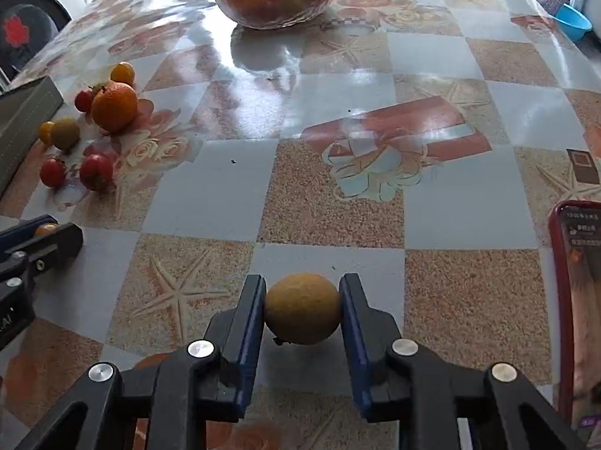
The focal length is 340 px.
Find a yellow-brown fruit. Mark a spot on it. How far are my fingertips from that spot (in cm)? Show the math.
Where the fingertips would meet: pixel (303, 293), depth ≈ 12.9 cm
Yellow-brown fruit: pixel (304, 309), depth ≈ 10.3 cm
Ahead = object depth - fingertip depth = 10.3 - 12.9 = -2.6 cm
Right of the fingertips ≈ 0.0 cm
Down from the fingertips ≈ -0.2 cm
Total distance = √(ahead² + right² + down²) = √((-2.6)² + 0.0² + (-0.2)²) = 2.6 cm
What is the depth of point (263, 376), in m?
0.12
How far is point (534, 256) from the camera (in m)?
0.12
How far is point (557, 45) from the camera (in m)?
0.21
